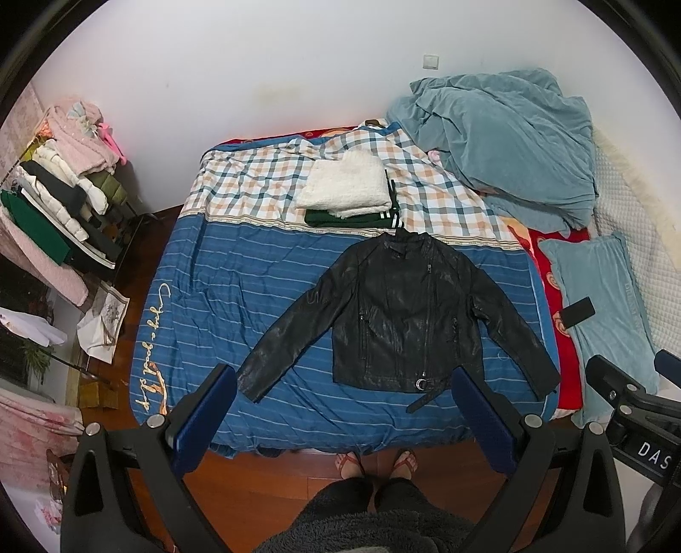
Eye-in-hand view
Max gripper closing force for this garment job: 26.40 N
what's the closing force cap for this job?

26.40 N

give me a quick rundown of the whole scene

A bedroom seen from above, with a dark jacket laid flat on a bed and folded items behind it. Clothes hang on a rack at left, and a rumpled light blue blanket is piled at the upper right. Someone's feet in sandals show at the bottom, between the gripper jaws.

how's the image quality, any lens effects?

Fairly clear, wide-angle with dark curved corners

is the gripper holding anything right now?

No, the jaws are open and empty

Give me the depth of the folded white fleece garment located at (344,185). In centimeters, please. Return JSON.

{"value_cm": 90.2}

